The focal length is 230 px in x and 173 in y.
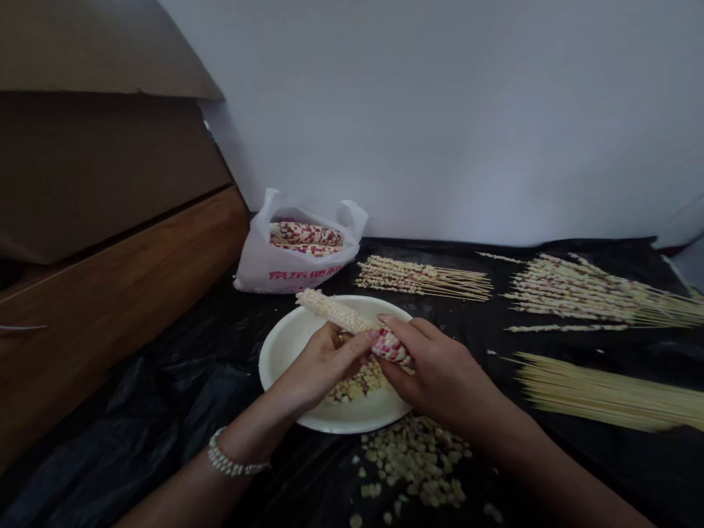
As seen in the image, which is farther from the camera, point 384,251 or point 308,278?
point 384,251

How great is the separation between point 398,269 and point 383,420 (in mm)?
319

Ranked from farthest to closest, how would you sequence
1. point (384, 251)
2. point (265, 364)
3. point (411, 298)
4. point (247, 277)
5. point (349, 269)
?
1. point (384, 251)
2. point (349, 269)
3. point (411, 298)
4. point (247, 277)
5. point (265, 364)

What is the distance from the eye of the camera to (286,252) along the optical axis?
1.111ft

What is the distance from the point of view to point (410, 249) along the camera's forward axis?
569mm

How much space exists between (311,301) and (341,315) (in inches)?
1.68

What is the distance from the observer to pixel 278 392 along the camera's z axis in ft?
0.642

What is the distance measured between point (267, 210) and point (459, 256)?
0.440 meters

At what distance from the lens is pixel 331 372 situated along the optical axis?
0.205m

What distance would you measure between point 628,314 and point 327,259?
0.495m

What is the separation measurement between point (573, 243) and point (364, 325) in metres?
0.569

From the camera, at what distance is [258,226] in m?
0.325

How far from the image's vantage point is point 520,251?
0.556 meters

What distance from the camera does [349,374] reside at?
0.747 feet

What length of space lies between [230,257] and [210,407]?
1.207ft

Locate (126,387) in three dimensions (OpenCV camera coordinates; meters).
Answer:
(-0.277, 0.201, 0.271)

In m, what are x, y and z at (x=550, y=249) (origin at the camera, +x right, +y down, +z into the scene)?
(0.466, -0.046, 0.548)

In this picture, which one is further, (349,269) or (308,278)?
(349,269)

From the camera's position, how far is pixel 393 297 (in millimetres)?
439

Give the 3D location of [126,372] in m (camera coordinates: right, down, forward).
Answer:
(-0.288, 0.184, 0.282)

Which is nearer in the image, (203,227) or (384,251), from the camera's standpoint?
(203,227)

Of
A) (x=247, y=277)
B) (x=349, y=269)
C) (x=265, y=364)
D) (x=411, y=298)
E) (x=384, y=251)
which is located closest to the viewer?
(x=265, y=364)

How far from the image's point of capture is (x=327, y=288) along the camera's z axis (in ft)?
1.540
